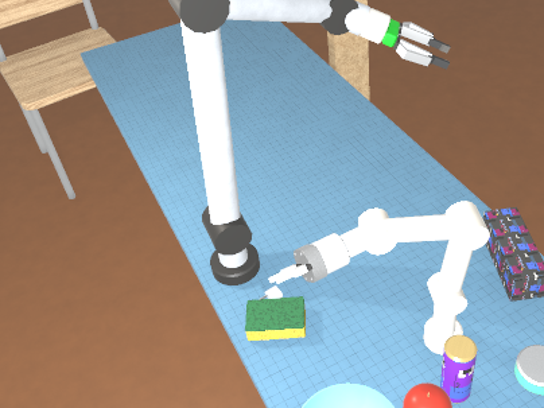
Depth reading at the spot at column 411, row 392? Roughly 1067 mm from the viewpoint.
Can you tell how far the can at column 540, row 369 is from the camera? Roughly 1097 mm.
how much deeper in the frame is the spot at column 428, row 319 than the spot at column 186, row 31 By about 192 mm.
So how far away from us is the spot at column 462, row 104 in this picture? The camera is 2806 mm from the spot at column 462, row 104.
